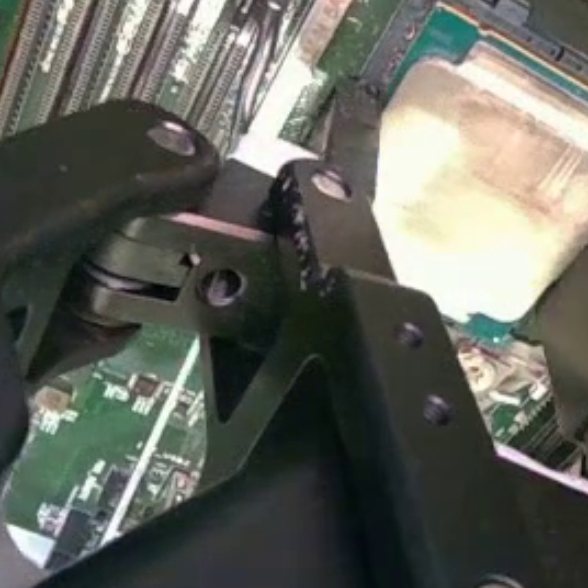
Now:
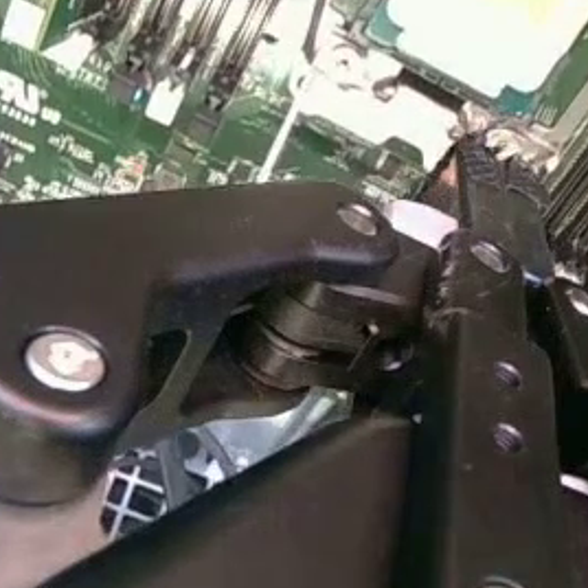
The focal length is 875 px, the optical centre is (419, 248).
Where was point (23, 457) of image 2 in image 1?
on the gripper
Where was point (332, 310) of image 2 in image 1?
moved
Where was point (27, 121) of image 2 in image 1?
out of view
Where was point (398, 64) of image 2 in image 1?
hidden
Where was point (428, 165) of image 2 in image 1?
hidden
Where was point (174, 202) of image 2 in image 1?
on the gripper
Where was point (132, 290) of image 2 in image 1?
on the gripper
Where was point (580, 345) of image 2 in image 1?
on the gripper
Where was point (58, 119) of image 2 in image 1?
out of view
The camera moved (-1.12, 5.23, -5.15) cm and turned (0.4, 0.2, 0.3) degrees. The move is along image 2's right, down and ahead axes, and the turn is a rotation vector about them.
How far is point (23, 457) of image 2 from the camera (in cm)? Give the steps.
Match in image 1: it moves with the camera, so can't triangulate
Depth ≈ 6.5 cm
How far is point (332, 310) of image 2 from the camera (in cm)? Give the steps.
Match in image 1: it moved, so can't triangulate
Depth ≈ 10.8 cm
